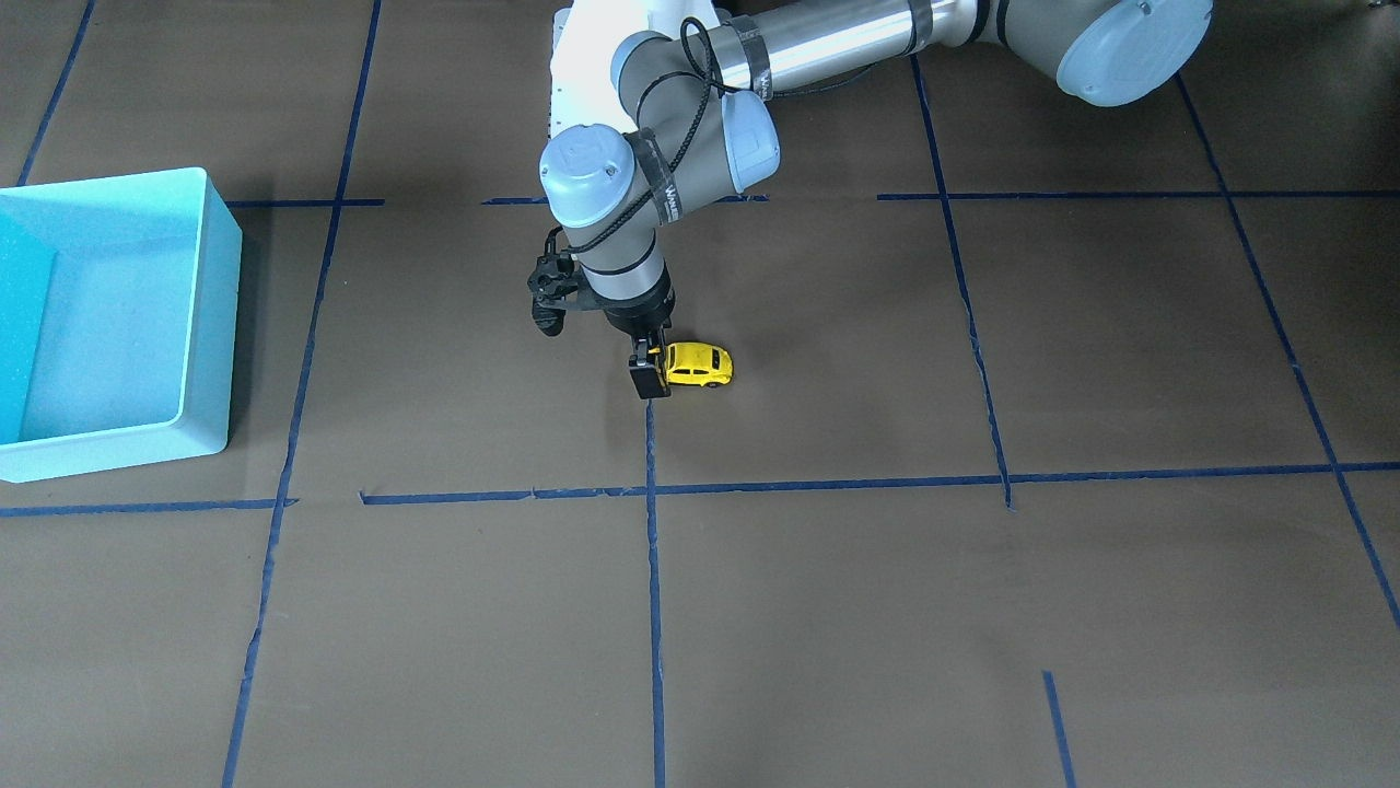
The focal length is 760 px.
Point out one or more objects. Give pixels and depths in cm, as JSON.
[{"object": "blue tape strip crosswise", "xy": [1267, 475], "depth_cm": 87.5}]
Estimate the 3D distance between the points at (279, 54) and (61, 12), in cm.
32.0
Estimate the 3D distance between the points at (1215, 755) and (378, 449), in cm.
92.4
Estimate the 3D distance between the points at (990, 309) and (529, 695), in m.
0.70
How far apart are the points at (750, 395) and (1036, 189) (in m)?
0.51
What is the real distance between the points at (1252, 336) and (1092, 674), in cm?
49.7
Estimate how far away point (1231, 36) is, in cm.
118.1
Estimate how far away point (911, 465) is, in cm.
85.5
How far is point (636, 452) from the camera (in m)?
0.85
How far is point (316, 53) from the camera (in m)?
1.07
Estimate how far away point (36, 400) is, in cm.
84.2
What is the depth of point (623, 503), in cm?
82.3
